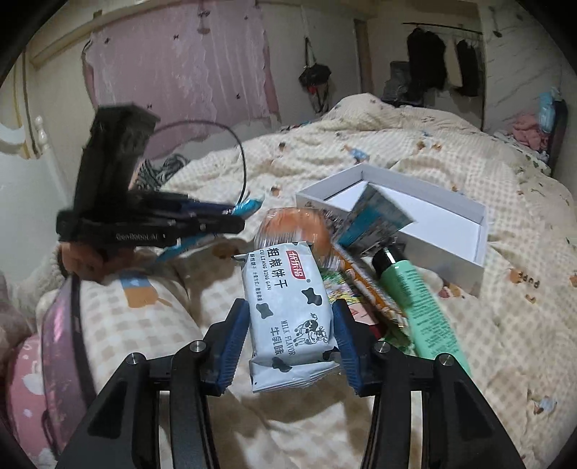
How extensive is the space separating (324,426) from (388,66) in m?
3.14

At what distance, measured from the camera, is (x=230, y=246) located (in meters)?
0.23

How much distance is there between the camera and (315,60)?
159.6cm

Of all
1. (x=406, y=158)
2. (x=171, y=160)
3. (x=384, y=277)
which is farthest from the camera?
(x=171, y=160)

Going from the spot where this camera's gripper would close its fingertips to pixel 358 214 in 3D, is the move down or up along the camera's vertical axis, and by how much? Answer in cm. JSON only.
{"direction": "up", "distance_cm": 6.0}

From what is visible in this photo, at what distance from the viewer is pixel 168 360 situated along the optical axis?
0.07 metres

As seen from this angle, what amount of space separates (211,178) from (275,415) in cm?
55.1

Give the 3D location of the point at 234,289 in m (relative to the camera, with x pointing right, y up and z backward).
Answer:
(-0.049, -0.037, -0.187)

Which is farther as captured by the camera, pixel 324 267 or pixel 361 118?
pixel 361 118

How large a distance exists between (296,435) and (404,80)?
9.086 feet

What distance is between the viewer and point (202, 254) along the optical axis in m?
0.22

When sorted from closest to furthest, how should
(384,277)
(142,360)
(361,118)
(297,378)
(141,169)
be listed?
(142,360) < (297,378) < (384,277) < (141,169) < (361,118)

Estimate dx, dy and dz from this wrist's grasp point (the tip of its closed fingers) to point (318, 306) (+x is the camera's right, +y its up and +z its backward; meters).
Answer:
(0.014, 0.004, 0.013)

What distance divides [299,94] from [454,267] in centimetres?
211.0

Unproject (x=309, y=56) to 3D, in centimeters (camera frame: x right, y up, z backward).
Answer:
(17.9, 178.4, -152.2)

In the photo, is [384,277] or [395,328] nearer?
[395,328]

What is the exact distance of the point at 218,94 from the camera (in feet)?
4.26

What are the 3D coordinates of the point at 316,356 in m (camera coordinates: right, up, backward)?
(0.013, -0.056, -0.102)

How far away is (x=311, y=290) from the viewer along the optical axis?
0.403ft

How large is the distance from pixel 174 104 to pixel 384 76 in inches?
96.65

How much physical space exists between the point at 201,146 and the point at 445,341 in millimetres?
1735

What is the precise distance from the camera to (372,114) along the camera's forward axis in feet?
2.68

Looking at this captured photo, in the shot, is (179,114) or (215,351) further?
(179,114)

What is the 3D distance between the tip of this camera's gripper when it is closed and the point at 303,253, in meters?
0.04

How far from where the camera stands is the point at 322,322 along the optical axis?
0.11 metres

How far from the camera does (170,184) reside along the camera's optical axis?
490 millimetres

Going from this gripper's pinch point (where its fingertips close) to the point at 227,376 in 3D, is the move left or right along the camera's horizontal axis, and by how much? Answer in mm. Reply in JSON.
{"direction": "left", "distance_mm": 25}
